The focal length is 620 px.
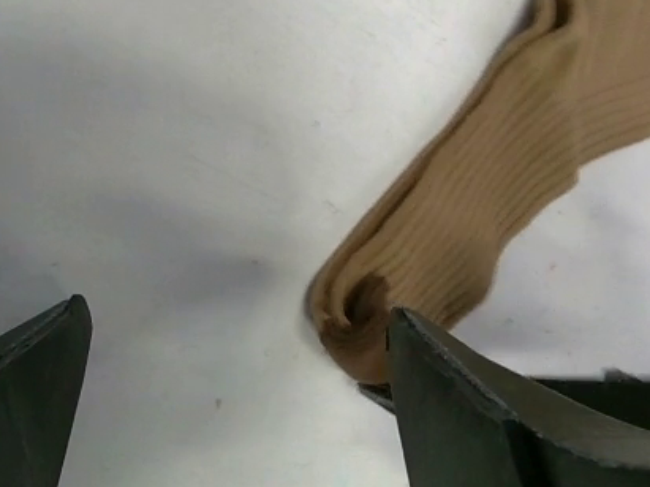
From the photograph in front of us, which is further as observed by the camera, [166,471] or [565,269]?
[565,269]

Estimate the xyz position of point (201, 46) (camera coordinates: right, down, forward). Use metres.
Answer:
(-0.034, -0.053, 0.165)

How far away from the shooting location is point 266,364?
220 mm

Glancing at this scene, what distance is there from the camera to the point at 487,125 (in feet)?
0.845

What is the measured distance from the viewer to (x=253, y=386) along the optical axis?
0.219 metres

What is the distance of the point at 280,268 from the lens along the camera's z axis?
0.210m

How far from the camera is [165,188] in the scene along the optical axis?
0.171m

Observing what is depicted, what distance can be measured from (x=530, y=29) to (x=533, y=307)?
0.483 feet

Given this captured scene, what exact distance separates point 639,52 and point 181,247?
0.807 feet

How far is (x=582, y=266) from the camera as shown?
35.9 centimetres

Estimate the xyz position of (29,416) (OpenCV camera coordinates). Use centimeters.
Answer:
(-5.3, 3.1, 10.6)

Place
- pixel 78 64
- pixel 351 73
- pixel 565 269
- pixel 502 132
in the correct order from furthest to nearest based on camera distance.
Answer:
pixel 565 269 > pixel 502 132 > pixel 351 73 > pixel 78 64

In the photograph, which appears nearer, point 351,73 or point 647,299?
point 351,73

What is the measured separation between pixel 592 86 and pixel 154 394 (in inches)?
9.18

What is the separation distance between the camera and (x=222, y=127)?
177 millimetres

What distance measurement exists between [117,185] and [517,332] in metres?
0.241

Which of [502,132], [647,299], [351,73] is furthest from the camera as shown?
[647,299]

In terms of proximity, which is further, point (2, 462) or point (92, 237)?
point (92, 237)

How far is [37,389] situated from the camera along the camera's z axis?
11.0cm

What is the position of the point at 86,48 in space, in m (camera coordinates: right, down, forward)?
(-0.058, -0.047, 0.145)

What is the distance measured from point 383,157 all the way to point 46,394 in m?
0.147

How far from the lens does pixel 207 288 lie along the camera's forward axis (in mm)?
192

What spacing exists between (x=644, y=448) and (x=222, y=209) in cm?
13.7
